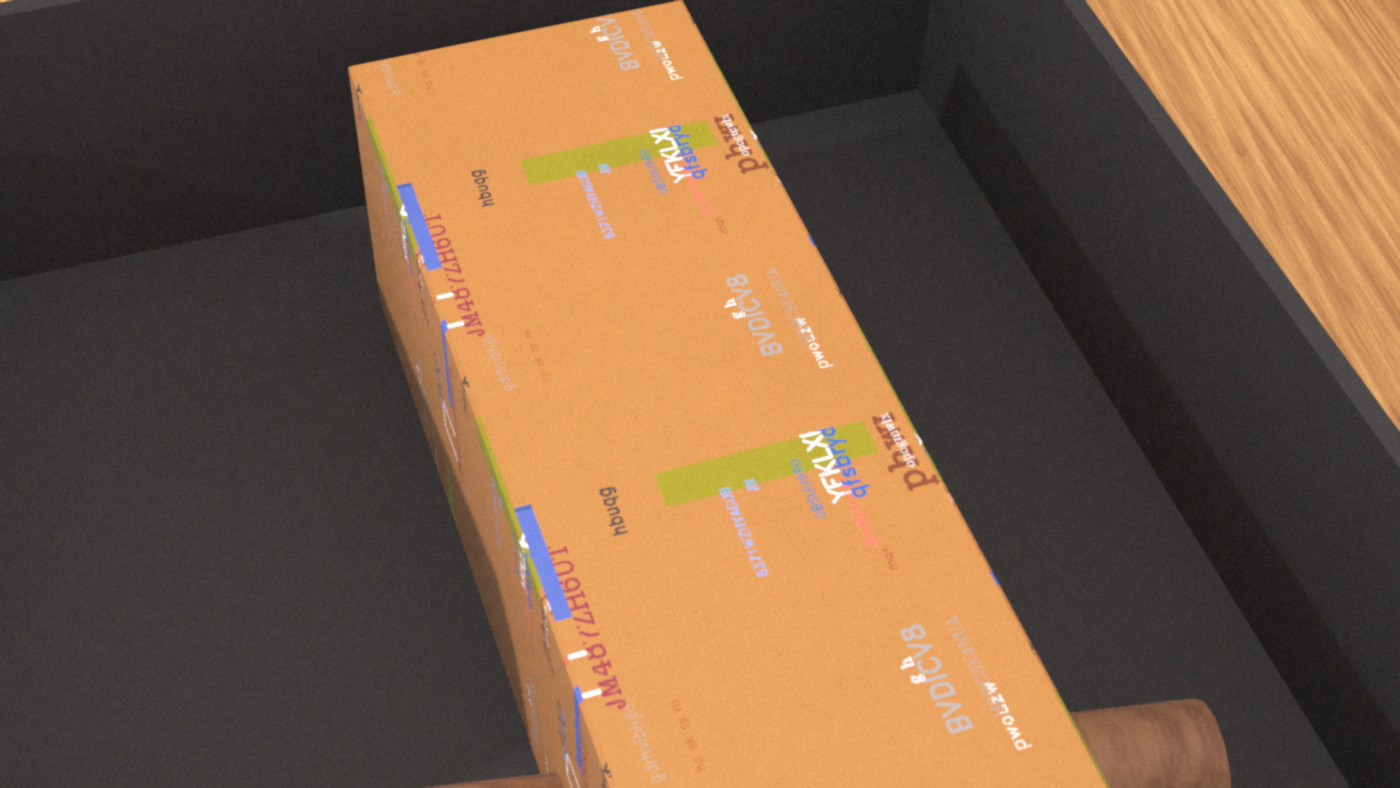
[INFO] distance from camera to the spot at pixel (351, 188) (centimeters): 48.1
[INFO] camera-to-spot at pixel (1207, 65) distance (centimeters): 53.2
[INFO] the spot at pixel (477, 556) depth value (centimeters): 40.0
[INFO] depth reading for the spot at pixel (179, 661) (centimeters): 40.1
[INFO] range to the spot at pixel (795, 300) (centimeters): 37.3
